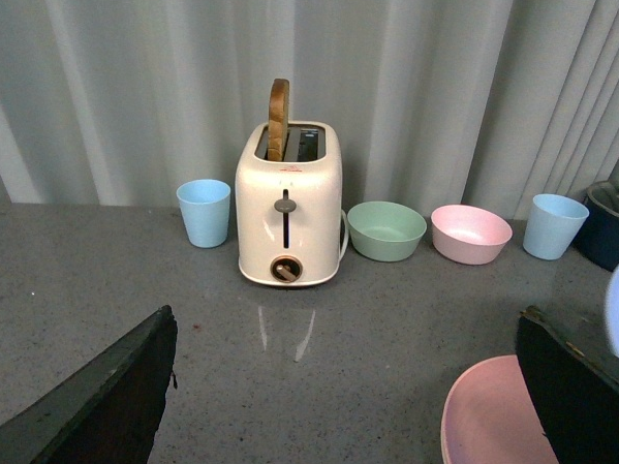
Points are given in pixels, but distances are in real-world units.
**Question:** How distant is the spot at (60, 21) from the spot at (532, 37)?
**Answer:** Approximately 65.2 cm

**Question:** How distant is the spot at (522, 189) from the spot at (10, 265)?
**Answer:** Approximately 80.5 cm

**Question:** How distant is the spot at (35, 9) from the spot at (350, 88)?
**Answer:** Approximately 46.8 cm

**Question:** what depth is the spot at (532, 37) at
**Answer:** Approximately 57.4 cm

